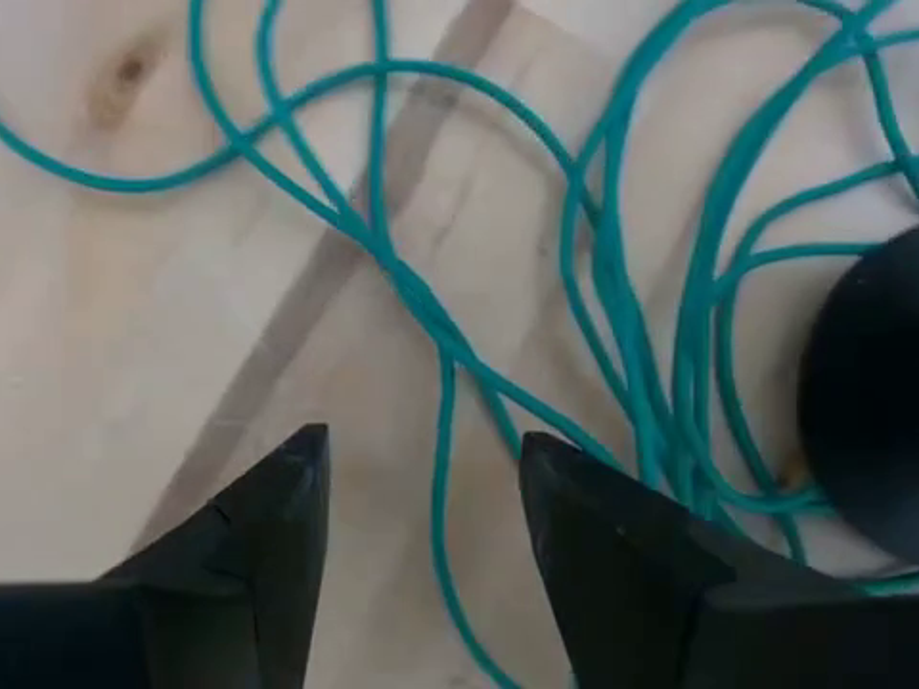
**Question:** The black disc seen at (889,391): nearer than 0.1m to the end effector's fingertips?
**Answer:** Yes.

